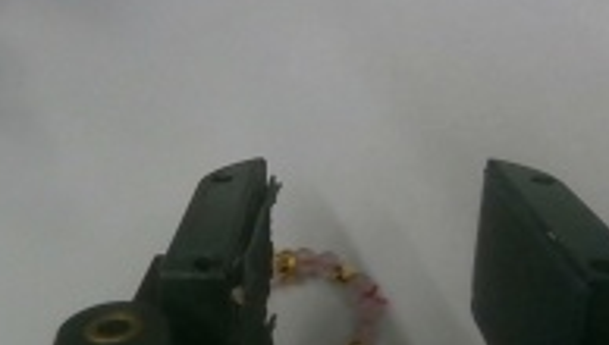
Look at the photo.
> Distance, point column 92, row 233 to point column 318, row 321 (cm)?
I get 5.0 centimetres.
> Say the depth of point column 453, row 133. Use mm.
About 141 millimetres from the camera.
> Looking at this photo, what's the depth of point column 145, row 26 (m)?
Estimated at 0.167 metres.
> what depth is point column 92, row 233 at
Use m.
I'd say 0.138 metres.
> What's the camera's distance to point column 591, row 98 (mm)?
142 millimetres or so.
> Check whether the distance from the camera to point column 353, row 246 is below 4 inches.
no
